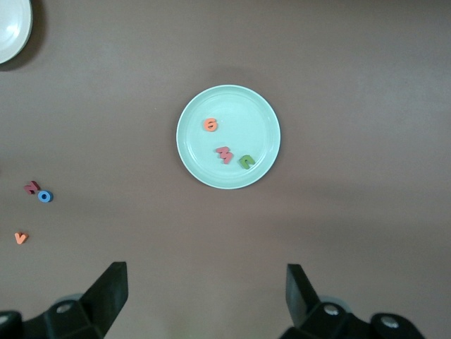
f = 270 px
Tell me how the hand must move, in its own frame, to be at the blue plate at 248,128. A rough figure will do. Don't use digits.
Six centimetres to the right, then ten centimetres up, then thirty-nine centimetres forward.
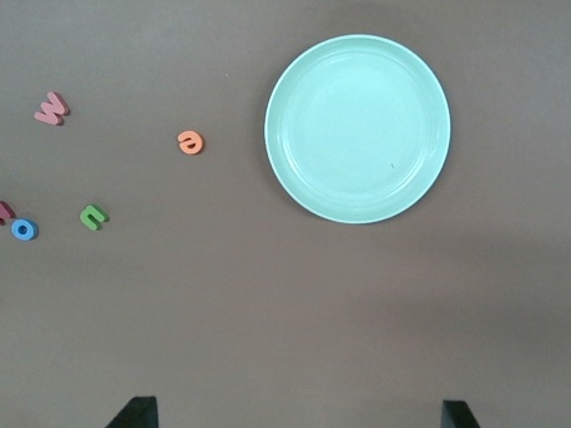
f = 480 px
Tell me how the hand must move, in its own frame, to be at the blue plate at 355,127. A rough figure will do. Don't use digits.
Four centimetres to the right, then thirteen centimetres up, then thirty-nine centimetres forward.
